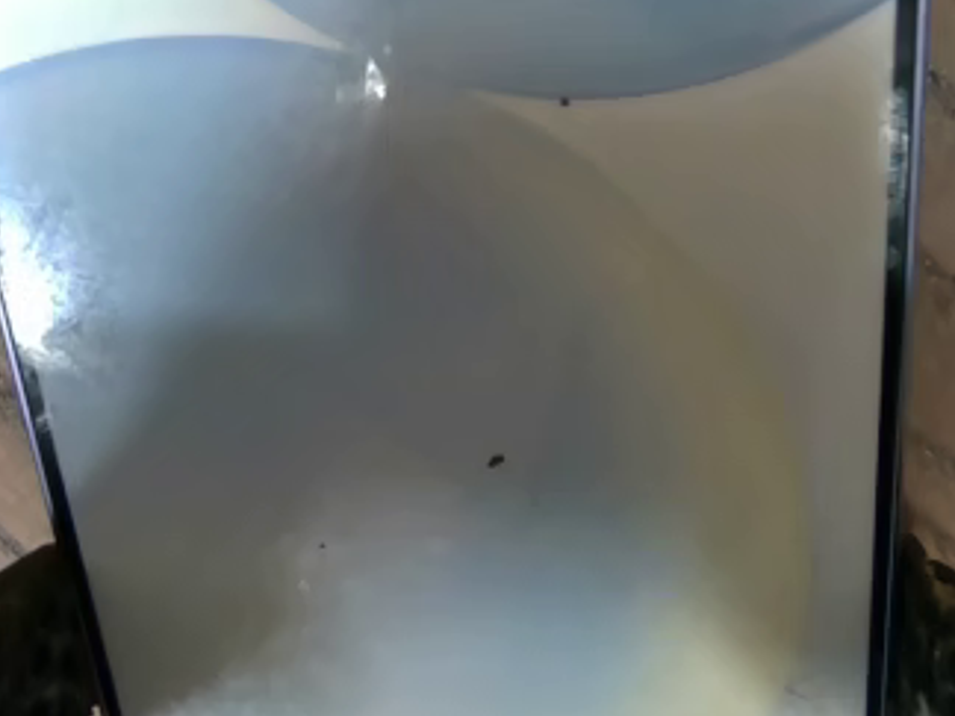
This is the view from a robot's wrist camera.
> How far is the phone located at (431, 60) from the end effector fingertips? Tell me briefly.
Something like 55mm.
